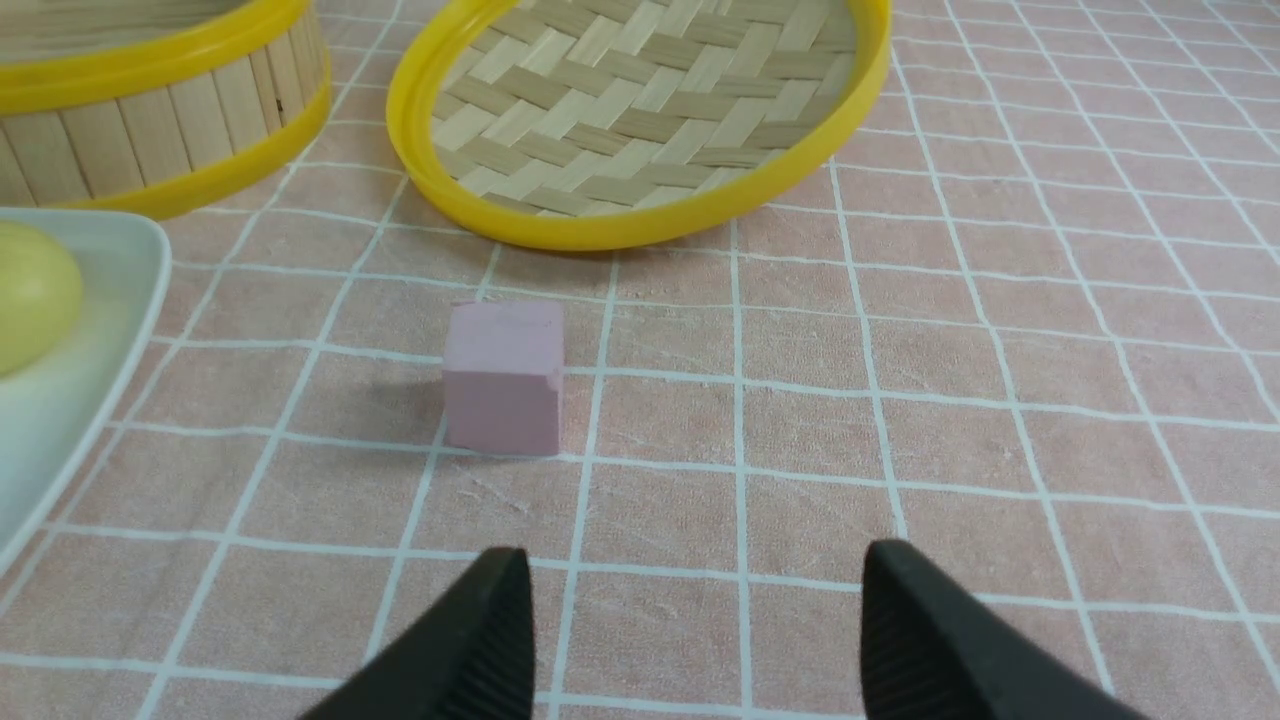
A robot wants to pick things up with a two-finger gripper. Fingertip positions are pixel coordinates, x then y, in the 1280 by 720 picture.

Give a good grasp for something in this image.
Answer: [[421, 394], [597, 398]]

